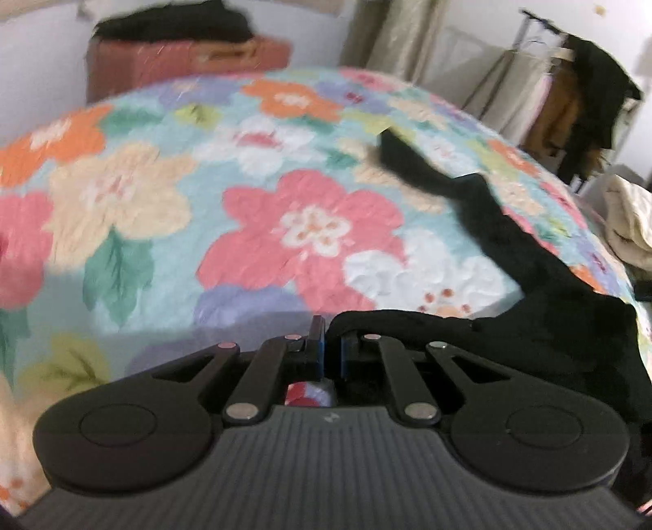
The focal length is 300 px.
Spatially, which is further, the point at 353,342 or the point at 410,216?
the point at 410,216

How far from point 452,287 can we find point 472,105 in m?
1.228

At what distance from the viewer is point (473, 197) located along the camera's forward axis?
335 millimetres

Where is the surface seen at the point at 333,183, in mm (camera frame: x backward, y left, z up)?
(-285, -4, 65)

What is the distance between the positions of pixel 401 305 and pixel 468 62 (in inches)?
58.86

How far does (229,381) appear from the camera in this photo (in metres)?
0.079

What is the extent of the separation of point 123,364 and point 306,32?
4.046ft

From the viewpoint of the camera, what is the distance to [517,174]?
55.1cm

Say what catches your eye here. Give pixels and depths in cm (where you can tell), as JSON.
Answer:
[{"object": "clothes rack", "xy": [578, 102]}, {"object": "floral bedspread", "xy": [244, 203], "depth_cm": 23.5}, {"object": "black garment", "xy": [529, 285], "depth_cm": 25.7}, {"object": "reddish box", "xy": [183, 61], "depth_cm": 40.8}]

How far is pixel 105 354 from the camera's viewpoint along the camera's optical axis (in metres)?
0.126

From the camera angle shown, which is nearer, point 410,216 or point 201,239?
point 201,239

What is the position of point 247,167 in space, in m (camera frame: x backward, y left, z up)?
(-0.270, 0.077, 0.078)

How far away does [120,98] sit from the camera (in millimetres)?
305

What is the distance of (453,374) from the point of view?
72mm

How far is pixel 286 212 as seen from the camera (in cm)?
24.0

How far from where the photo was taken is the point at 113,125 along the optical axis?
0.264 meters

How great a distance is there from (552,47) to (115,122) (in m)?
1.375

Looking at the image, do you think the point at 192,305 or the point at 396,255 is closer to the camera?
the point at 192,305
